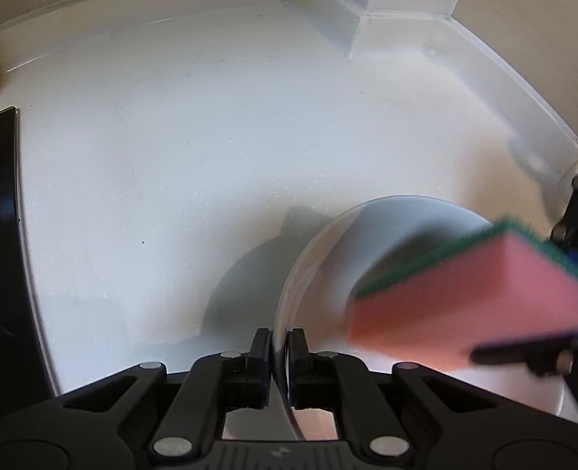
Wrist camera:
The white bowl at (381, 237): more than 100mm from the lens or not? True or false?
True.
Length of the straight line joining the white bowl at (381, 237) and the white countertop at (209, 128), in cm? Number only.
17.0
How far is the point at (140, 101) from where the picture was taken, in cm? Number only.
29.0
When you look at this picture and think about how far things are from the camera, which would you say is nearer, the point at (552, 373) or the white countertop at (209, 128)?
point at (552, 373)
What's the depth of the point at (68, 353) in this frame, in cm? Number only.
17.9
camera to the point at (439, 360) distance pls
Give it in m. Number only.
0.169
